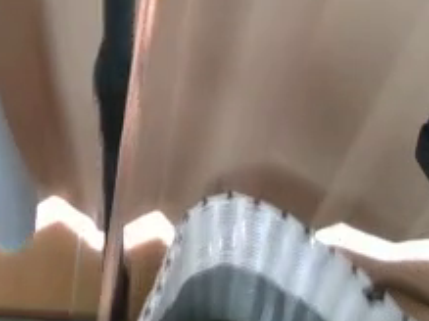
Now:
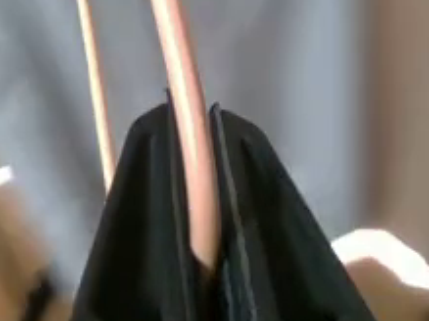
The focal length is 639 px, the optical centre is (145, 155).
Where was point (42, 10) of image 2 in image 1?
out of view
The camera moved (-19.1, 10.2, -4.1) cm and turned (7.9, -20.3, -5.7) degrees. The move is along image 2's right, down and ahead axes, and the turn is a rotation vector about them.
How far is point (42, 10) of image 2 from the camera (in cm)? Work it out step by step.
Same point in image 1: out of view, so can't triangulate
Depth: about 48.2 cm
